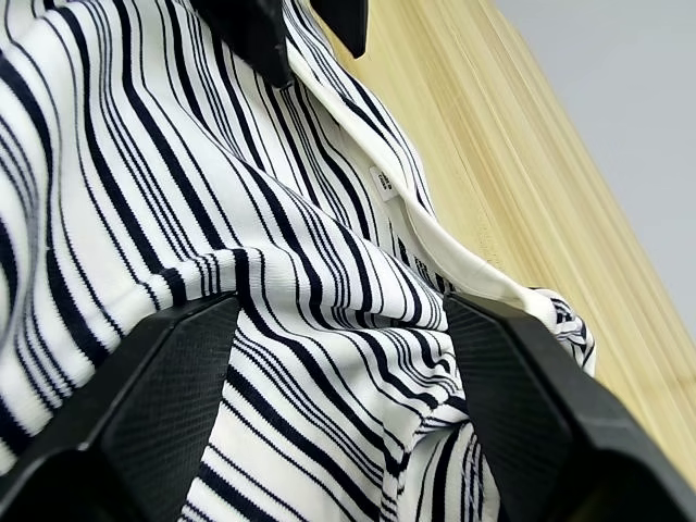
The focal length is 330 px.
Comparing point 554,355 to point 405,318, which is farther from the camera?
point 405,318

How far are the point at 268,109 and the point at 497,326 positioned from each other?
0.424 feet

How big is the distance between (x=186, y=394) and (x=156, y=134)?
80mm

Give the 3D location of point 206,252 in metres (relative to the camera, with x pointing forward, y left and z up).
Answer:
(0.095, 0.040, 0.008)

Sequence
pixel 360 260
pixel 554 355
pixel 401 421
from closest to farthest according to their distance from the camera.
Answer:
pixel 554 355
pixel 401 421
pixel 360 260

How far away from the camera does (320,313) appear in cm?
11.6

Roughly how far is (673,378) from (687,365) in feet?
0.257

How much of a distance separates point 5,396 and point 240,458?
53mm

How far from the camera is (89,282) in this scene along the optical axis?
0.076m

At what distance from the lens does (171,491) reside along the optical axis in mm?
64

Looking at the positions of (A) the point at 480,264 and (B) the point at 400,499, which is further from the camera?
(A) the point at 480,264

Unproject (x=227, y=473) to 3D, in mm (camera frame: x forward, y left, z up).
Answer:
(86, 31, -50)

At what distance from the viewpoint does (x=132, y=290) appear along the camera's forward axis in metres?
0.080

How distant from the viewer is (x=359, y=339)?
0.113 metres

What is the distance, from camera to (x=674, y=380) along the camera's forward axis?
305mm

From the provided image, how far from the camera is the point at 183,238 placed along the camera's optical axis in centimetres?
9.3

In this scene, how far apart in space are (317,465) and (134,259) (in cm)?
7.8

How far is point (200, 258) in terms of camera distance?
92 millimetres

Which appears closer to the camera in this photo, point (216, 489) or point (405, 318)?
point (216, 489)

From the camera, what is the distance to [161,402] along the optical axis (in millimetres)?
60

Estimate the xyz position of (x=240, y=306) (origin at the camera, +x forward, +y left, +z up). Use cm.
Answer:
(10.1, 3.2, -0.7)

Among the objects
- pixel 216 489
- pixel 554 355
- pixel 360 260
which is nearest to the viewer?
pixel 554 355
